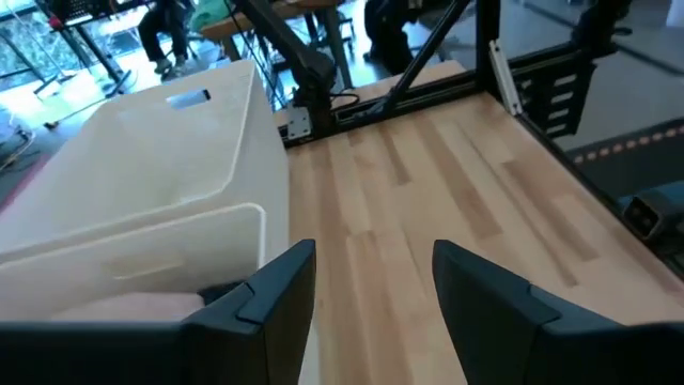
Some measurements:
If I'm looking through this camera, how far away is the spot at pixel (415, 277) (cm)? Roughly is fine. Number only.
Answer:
47
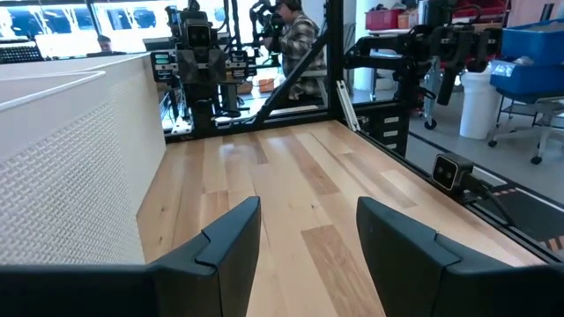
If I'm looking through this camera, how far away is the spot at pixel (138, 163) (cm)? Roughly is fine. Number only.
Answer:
47
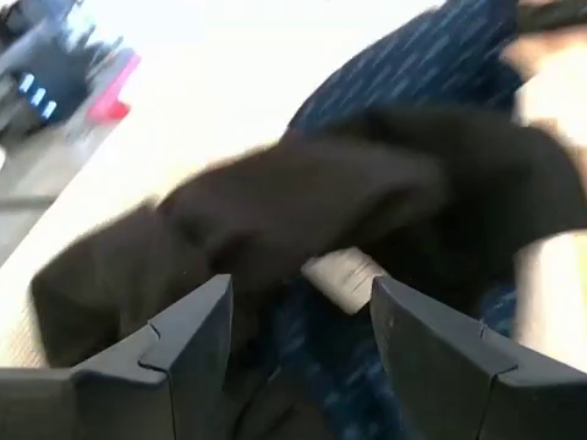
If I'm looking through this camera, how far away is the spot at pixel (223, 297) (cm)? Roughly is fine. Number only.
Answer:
9
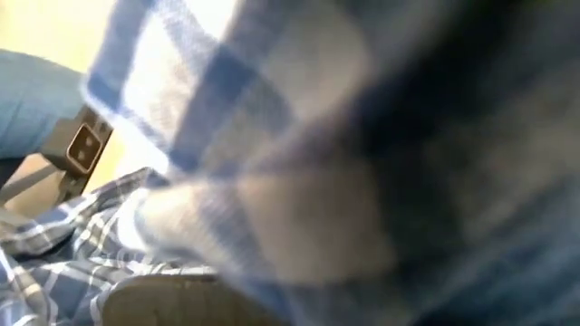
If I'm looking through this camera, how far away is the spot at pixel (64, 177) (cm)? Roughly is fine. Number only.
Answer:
35
